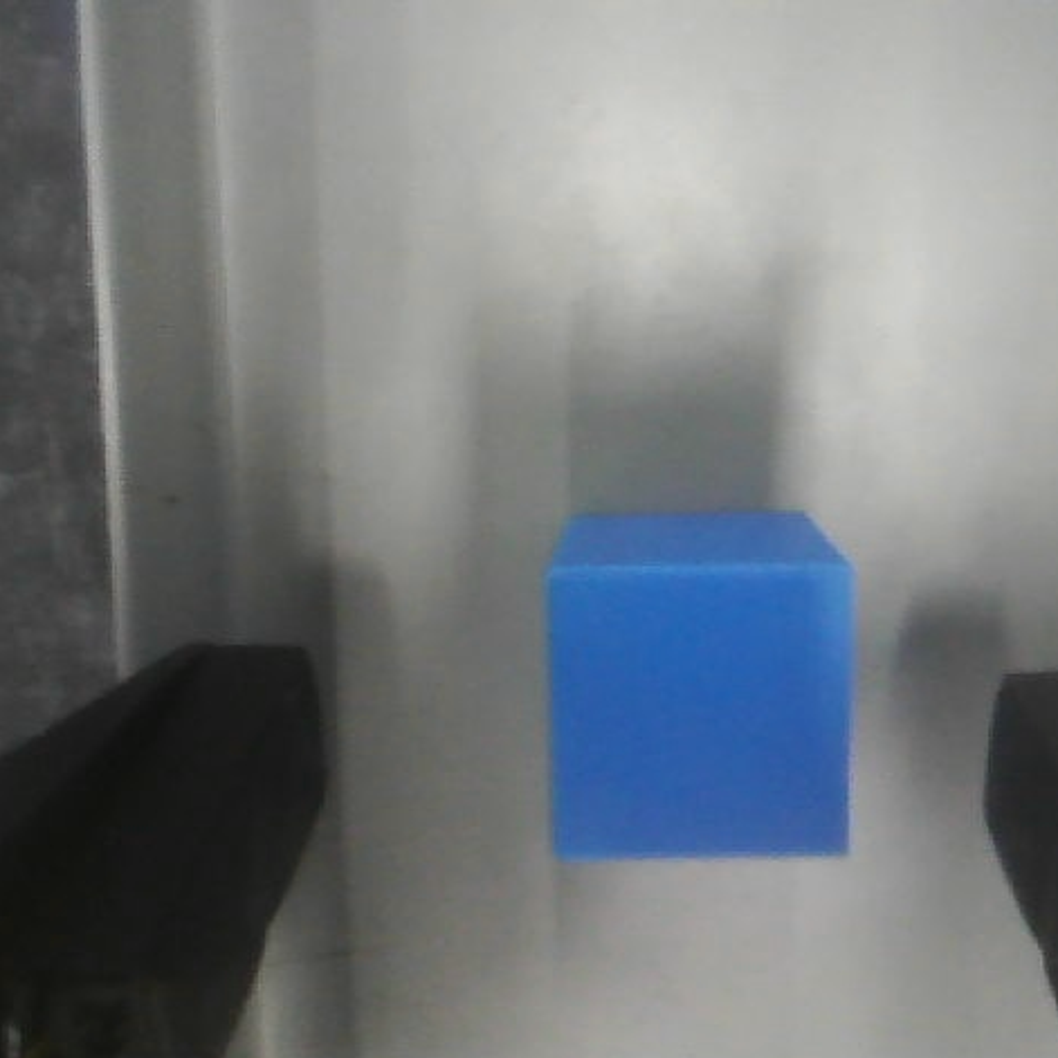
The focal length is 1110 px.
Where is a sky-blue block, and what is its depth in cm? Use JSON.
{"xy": [701, 627], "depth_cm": 12.2}
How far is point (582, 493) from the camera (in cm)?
15.4
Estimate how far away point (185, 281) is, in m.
0.150
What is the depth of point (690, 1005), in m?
0.166
